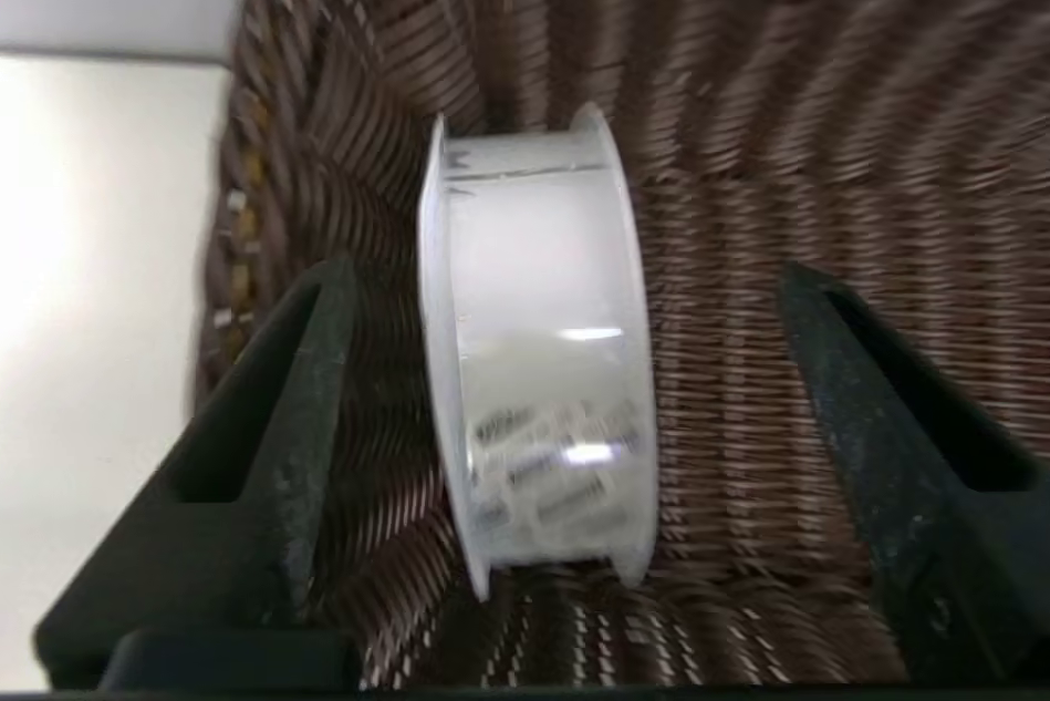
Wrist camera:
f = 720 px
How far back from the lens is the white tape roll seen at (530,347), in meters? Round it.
0.13 m
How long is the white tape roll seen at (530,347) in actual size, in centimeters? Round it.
9 cm
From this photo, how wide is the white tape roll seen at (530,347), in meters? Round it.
0.04 m
